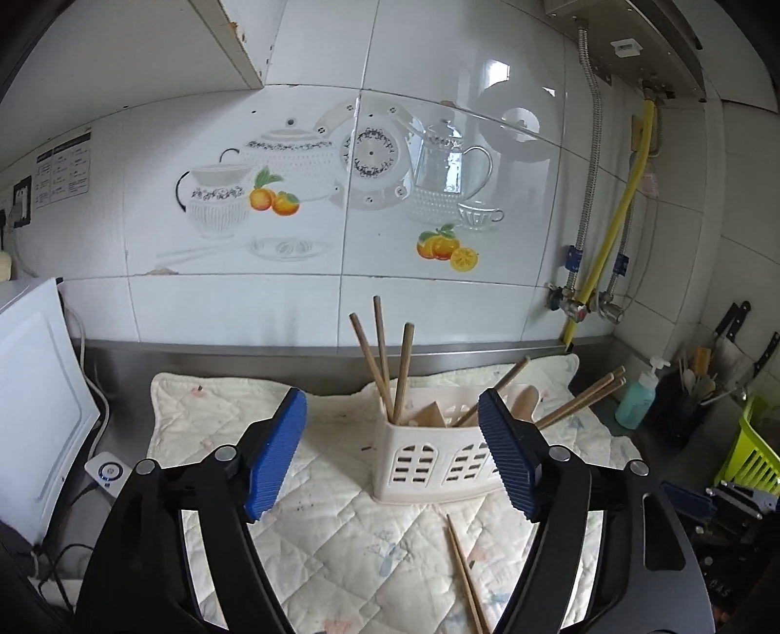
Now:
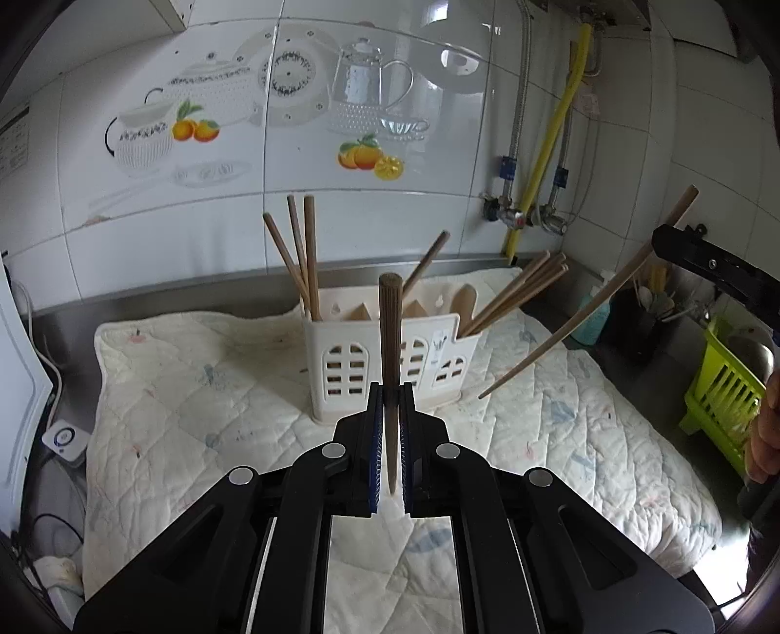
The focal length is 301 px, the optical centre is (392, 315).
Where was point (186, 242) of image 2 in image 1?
[259, 312]
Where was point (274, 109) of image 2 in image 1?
[356, 190]
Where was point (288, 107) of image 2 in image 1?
[371, 190]
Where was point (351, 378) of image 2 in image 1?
[418, 470]
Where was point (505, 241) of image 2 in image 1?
[563, 328]
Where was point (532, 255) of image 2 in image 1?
[587, 341]
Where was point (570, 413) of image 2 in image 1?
hidden
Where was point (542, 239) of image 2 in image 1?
[598, 324]
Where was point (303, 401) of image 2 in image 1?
[364, 479]
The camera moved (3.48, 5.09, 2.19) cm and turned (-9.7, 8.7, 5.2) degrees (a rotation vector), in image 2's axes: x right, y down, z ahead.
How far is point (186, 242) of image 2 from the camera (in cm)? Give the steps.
Match in image 1: (259, 312)
Lens distortion: too large to triangulate
Estimated depth ≈ 32.9 cm
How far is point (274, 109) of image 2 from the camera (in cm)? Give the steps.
Match in image 1: (356, 190)
Lens distortion: too large to triangulate
Estimated depth ≈ 28.9 cm
